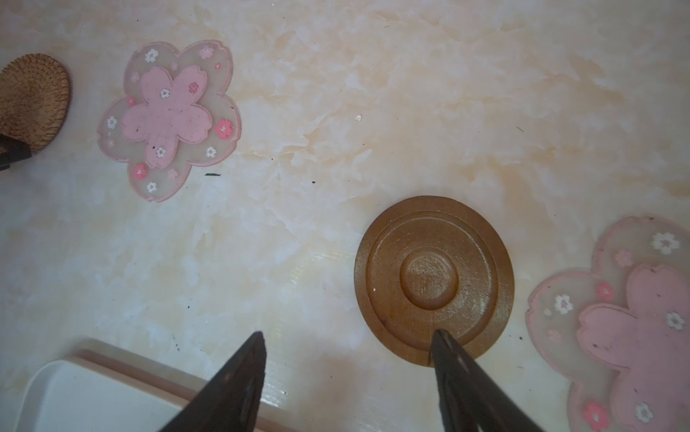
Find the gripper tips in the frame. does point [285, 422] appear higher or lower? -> Lower.
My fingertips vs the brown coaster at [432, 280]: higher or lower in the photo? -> Lower.
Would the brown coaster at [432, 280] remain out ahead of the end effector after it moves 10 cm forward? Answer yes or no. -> No.
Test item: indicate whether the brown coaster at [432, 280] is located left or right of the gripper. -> Right.
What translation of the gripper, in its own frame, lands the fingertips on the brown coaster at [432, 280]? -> Right: 6.2 cm, down: 3.2 cm, forward: 7.3 cm.
